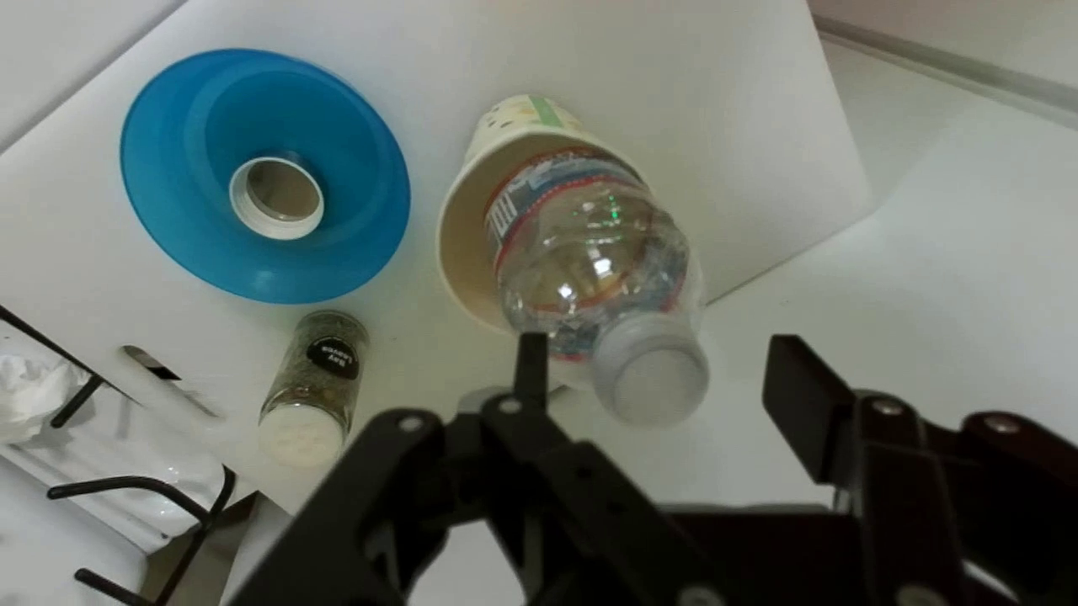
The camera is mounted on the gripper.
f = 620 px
Operator: If some code reports x(the spice jar) < x(the bottle located at 581,240) for this photo, which way across the image, left or right, does its x-axis run?
Robot: right
Operator: To slide the spice jar toward the bottle located at 581,240, which way do I push it, right or left, from the camera's view?
Robot: right
Operator: Which way, left or right, should the blue bowl located at 362,227 be pushed, as seen from the camera, to bring it to the middle of the picture?
Robot: right
Operator: Suppose a leash fixed at the camera lets a toy go as far as the spice jar at most. Could the toy get to the bottle located at 581,240?
Robot: yes
